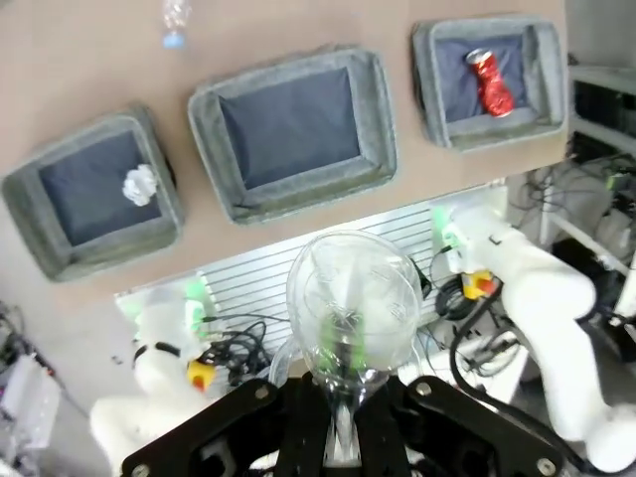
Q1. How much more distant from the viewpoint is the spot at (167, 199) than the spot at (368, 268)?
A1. 0.363 m

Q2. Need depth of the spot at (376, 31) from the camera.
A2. 0.509 m

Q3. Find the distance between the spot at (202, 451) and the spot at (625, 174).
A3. 2.055 m

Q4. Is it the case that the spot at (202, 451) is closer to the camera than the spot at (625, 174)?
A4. yes

